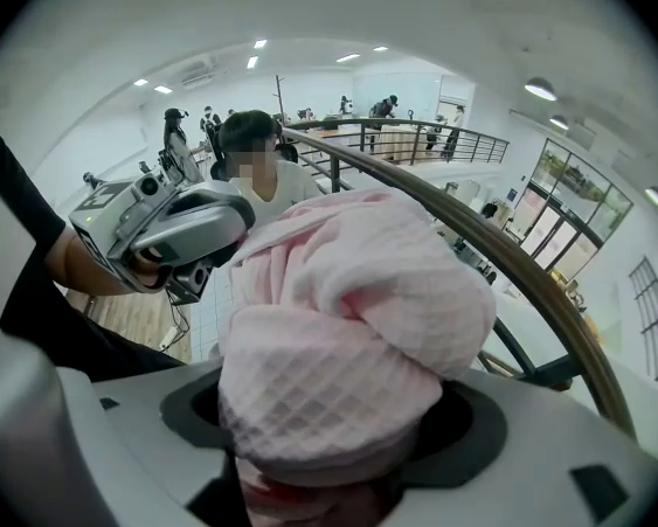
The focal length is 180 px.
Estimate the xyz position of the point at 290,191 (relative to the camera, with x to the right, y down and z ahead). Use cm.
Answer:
(-17.8, -33.9, 78.2)

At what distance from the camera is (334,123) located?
2264 mm

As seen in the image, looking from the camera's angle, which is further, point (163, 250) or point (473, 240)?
point (473, 240)

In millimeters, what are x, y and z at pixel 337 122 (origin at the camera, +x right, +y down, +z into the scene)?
(125, -2116, 2255)

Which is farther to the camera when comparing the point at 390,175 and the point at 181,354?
the point at 181,354

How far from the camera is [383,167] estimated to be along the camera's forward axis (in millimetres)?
692

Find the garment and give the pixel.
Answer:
[351,318]

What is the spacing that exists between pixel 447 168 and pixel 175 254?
482.2 centimetres

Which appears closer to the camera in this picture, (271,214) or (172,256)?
(172,256)

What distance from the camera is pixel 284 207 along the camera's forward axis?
31.84 inches

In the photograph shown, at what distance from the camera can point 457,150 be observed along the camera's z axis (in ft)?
11.341

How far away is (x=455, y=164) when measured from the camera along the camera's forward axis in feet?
11.544

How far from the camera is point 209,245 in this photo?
11.3 centimetres

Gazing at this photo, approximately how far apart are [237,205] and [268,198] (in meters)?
0.721

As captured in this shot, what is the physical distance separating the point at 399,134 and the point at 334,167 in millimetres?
2887

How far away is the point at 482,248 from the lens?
16.73 inches

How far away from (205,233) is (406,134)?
408.2cm

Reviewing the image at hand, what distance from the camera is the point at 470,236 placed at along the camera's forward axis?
44.9 cm
